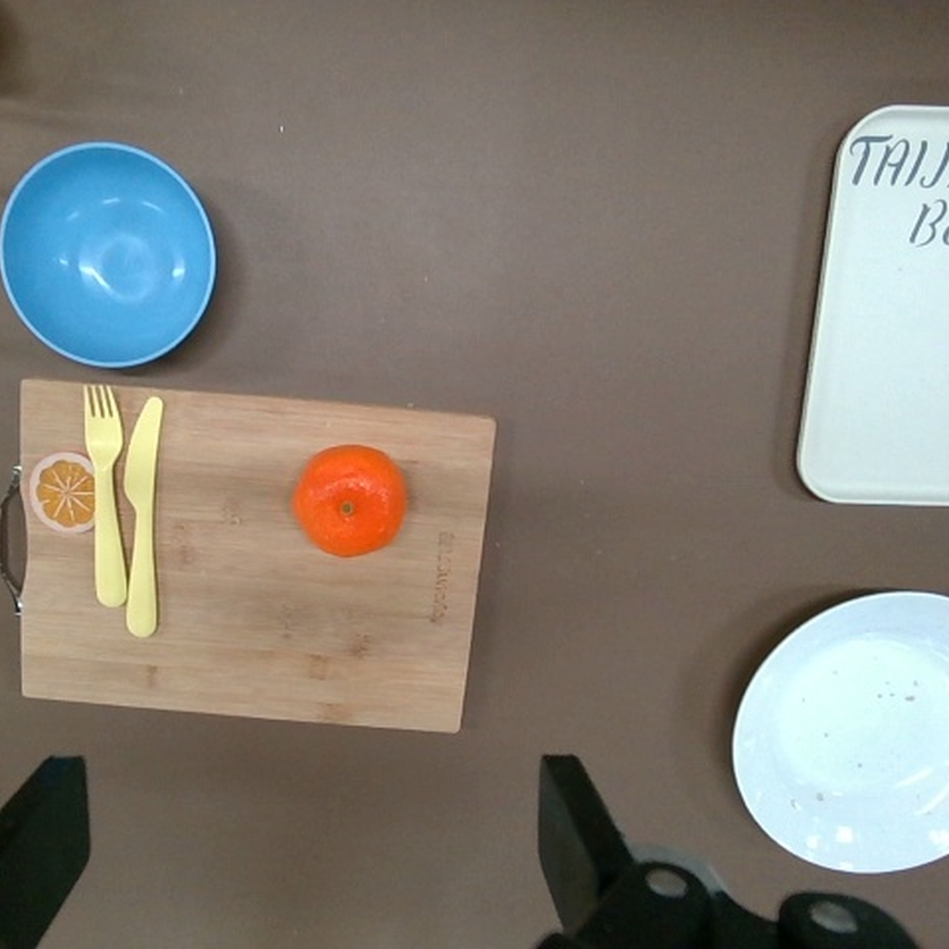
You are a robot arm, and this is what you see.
up/down move to align with the orange near (350,489) (tool frame) ... Up by 3.0 cm.
end effector to the orange near (350,489) axial ... 32.1 cm.
